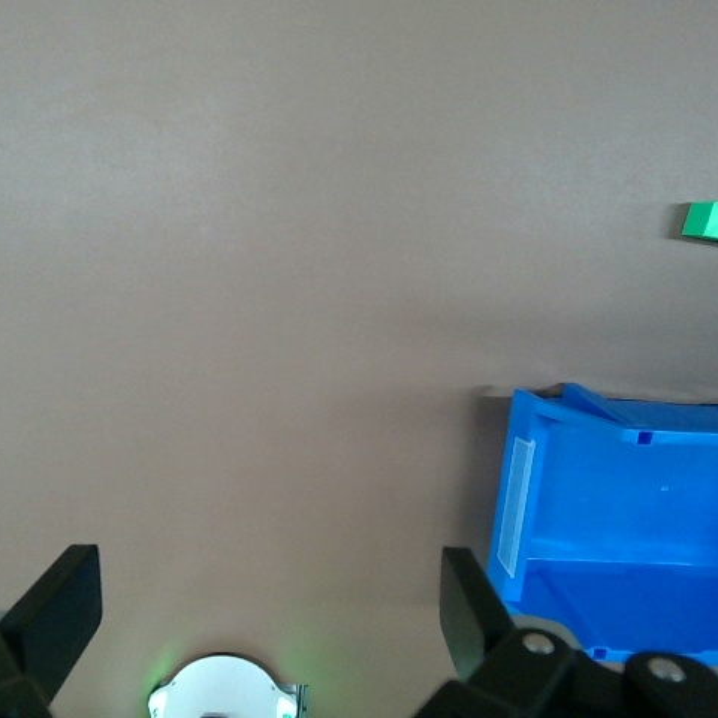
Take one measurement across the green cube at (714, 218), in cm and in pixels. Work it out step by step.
Physical size ≈ 3.4 cm
Endpoints: (712, 238), (716, 202)
Size in the image = √((716 − 712)² + (238 − 202)²) = 36 px
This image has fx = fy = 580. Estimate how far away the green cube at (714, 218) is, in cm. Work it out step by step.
Depth = focal length × physical size ÷ size in the image = 580 × 3.4 ÷ 36 = 54.8 cm
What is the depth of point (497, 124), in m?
0.57
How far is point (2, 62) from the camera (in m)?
0.56
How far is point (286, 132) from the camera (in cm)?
57.0
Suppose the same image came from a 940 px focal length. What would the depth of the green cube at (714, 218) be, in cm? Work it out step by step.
Depth = focal length × physical size ÷ size in the image = 940 × 3.4 ÷ 36 = 88.8 cm
